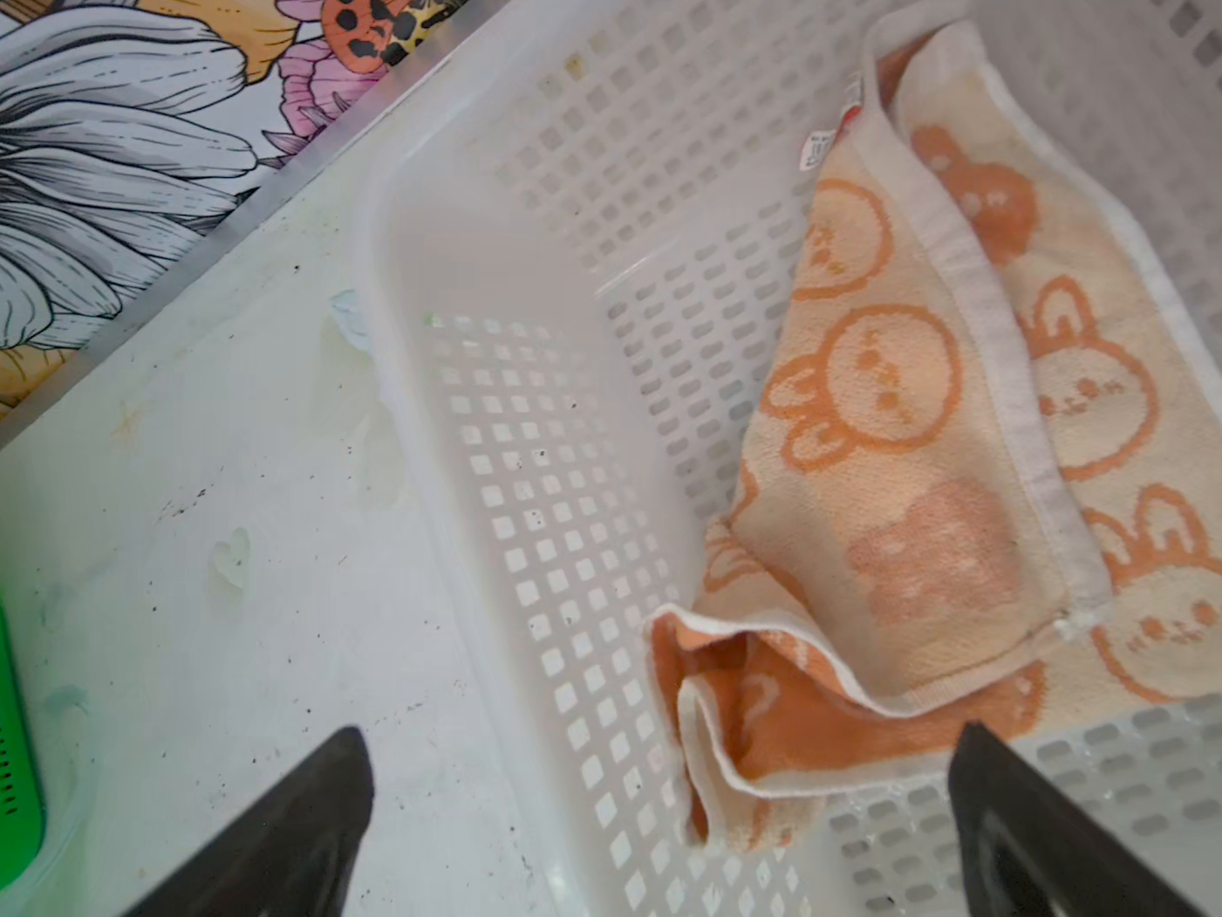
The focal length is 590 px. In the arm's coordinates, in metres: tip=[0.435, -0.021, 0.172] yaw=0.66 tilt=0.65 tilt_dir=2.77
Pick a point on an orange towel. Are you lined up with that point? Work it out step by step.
Orange towel: at (925, 505)
Where the gripper would land if lowered vertically: (762, 624)
Offset right in the image ≈ 0.049 m
Offset up in the image ≈ 0.033 m
Image right, in the arm's axes = (cos(yaw), sin(yaw)) = (cos(0.66), sin(0.66)) = (0.790, 0.613)
Image up, in the arm's axes = (-sin(yaw), cos(yaw)) = (-0.613, 0.790)
Move = offset right × image right + offset up × image up = 0.049 × (0.790, 0.613) + 0.033 × (-0.613, 0.790) = (0.018, 0.056) m
Target = tip + move = (0.435, -0.021) + (0.018, 0.056) = (0.453, 0.035) m
Length of the move = √(0.018² + 0.056²) = 0.059 m
Lined up (within 0.02 m)? 0.059 ≥ 0.02, so no
